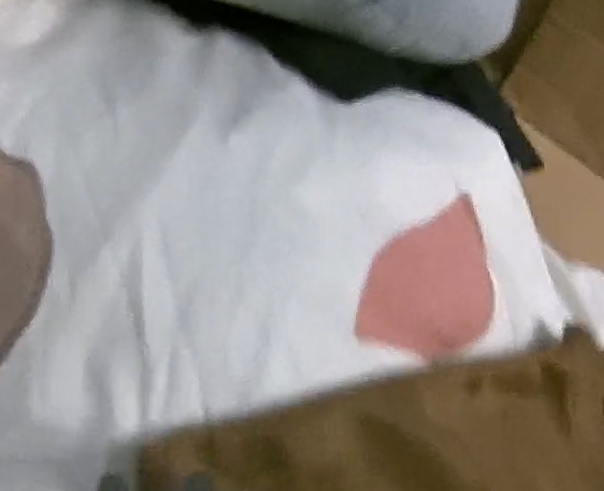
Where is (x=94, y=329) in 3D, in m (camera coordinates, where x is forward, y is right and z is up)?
(0.184, -0.059, -0.024)

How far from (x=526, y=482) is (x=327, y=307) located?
99 mm

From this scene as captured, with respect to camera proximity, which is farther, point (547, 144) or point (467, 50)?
point (547, 144)

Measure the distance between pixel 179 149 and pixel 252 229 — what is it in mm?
35

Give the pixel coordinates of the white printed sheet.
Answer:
[157, 197]

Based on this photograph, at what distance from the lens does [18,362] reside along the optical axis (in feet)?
0.585

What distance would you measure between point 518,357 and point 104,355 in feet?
0.515

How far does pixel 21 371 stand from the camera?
178 mm

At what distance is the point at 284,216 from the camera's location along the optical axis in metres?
0.212

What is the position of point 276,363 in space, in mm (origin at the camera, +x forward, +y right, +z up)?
(196, -7, -35)

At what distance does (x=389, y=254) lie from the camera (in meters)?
0.224

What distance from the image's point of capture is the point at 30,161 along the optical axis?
0.195 m

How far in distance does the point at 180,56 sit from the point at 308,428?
14.1 cm

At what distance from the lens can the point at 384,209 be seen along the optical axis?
0.229 meters

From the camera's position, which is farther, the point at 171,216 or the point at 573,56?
the point at 573,56

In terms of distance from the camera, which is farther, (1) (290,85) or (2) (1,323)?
(1) (290,85)

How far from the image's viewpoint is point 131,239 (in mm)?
193

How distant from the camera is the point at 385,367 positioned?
211 millimetres
